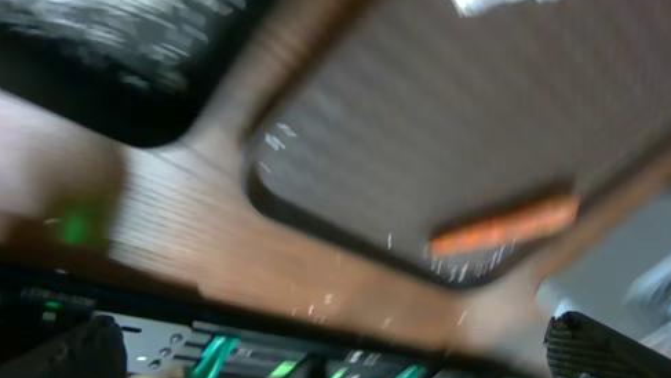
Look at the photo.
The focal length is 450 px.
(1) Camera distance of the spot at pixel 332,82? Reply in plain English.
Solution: From the look of it, the spot at pixel 332,82 is 26.4 centimetres from the camera.
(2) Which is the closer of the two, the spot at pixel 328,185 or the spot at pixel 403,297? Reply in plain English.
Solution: Comparing the spot at pixel 328,185 with the spot at pixel 403,297, the nearer to the camera is the spot at pixel 328,185.
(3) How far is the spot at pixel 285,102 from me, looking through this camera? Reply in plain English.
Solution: The spot at pixel 285,102 has a depth from the camera of 26.5 centimetres.
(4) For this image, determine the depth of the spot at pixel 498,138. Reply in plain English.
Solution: The spot at pixel 498,138 sits 33.2 centimetres from the camera.
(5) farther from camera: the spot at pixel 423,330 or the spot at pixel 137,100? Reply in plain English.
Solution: In this photo, of the spot at pixel 423,330 and the spot at pixel 137,100, the more distant one is the spot at pixel 423,330.
